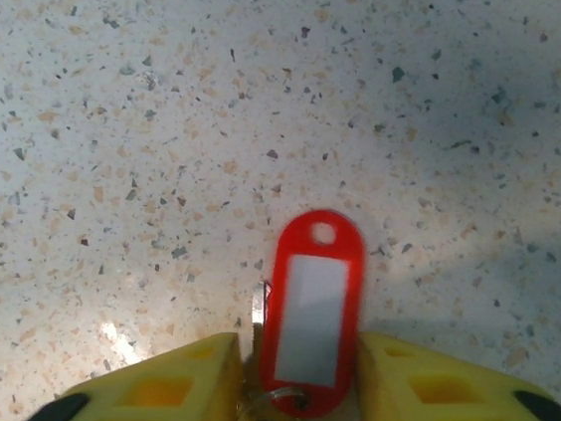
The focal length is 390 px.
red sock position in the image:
Not in frame
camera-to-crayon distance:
Not in the image
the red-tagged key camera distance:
10 cm
